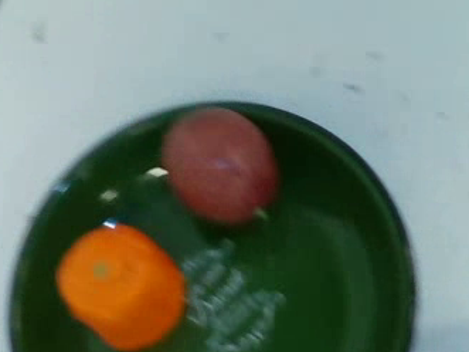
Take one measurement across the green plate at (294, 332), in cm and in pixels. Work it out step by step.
Real span ≈ 22.1 cm
Edge pixels: (17, 265), (411, 320)
Span in the image = √((411 - 17)² + (320 - 265)²) = 398 px
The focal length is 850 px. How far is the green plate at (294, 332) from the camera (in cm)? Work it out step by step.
Distance from the camera = focal length × real span / span in the image = 850 × 22.1 / 398 = 47.2 cm
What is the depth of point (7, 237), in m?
0.527
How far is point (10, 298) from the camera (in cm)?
48.1
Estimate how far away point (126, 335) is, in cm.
45.6
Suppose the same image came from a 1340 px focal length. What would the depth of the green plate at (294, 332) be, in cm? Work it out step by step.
Distance from the camera = focal length × real span / span in the image = 1340 × 22.1 / 398 = 74.4 cm
